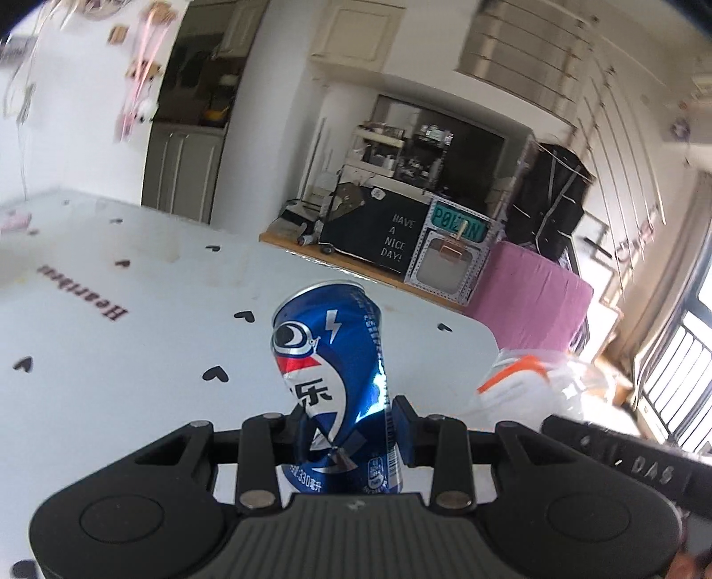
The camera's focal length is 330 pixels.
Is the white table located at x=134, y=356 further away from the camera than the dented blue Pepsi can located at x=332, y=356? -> Yes
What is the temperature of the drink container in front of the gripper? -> The temperature of the container cannot be determined from the photo.
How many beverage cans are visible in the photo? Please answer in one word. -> One
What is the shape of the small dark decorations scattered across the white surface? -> The small dark decorations are heart-shaped.
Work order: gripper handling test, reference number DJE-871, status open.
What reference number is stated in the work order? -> DJE-871
